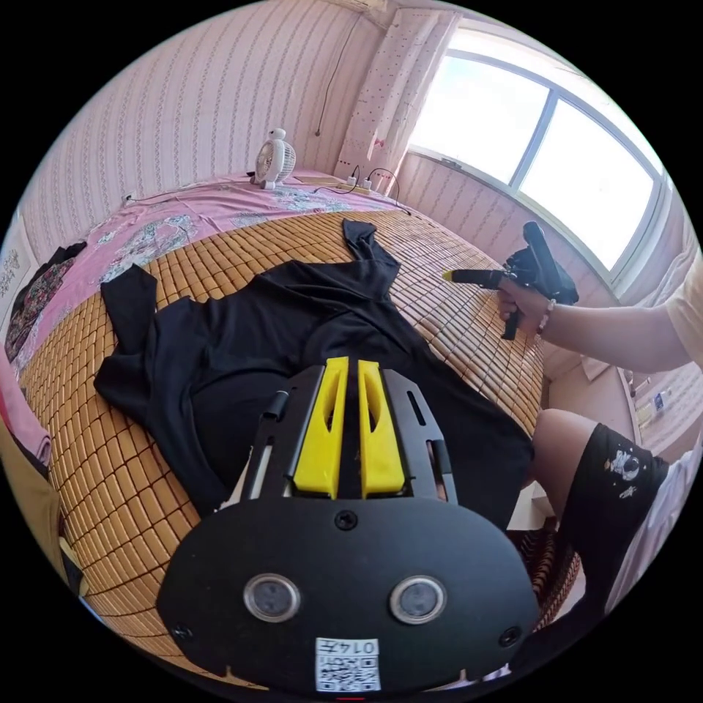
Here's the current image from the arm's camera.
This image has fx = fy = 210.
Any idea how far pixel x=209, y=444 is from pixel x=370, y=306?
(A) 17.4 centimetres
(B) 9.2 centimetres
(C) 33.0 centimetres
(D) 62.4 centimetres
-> C
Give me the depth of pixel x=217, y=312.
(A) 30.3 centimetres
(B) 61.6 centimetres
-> A
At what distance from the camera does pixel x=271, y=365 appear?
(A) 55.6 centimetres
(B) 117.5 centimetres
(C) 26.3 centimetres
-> C
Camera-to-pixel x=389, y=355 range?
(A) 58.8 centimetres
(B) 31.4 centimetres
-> B
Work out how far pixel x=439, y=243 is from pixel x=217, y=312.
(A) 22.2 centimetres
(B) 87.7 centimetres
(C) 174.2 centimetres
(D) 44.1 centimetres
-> B
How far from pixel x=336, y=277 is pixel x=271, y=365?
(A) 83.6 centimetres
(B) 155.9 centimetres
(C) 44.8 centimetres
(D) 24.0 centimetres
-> D
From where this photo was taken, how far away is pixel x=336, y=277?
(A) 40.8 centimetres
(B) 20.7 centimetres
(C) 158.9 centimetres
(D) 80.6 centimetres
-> A
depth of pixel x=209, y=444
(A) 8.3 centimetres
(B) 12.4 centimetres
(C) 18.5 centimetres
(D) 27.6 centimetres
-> C
